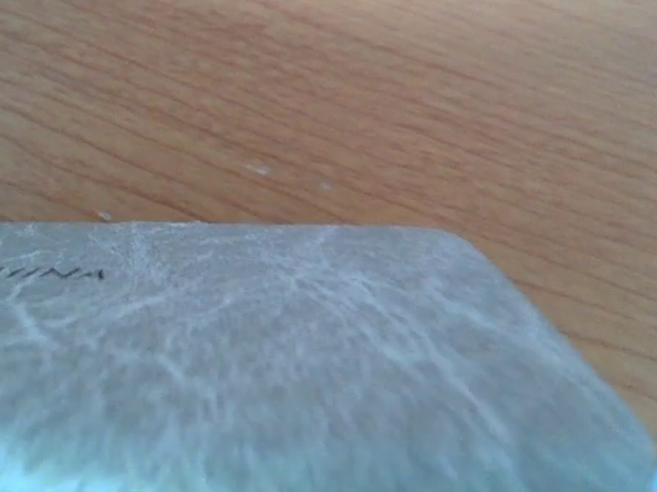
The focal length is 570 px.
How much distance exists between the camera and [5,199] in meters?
0.12

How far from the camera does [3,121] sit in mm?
115

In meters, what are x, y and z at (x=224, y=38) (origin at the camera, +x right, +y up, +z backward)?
(-0.021, 0.042, -0.113)

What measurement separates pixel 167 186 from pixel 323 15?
0.153 ft

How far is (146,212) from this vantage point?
115 mm

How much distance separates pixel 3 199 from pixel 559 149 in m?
0.11

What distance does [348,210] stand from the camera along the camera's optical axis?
114mm

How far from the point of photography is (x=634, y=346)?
115 millimetres

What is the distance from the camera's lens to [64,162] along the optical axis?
115 mm

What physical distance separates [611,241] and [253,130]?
0.240 ft

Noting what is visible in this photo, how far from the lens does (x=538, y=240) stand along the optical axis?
0.374 ft

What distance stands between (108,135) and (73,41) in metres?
0.02

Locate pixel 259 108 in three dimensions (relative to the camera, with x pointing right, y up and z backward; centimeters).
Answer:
(-1.4, 2.8, -11.4)

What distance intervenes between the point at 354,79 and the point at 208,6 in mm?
33

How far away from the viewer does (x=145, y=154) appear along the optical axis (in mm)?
114

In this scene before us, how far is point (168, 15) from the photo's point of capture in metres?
0.11

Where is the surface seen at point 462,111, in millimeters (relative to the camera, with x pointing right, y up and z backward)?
(26, 26, -113)
